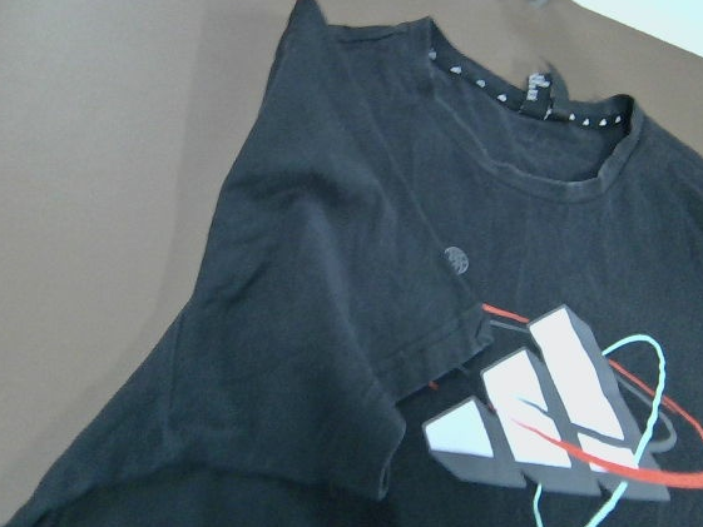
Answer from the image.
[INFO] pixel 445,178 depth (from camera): 37.9 cm
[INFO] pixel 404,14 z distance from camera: 43.2 cm
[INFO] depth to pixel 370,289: 32.6 cm
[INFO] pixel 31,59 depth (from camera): 33.2 cm
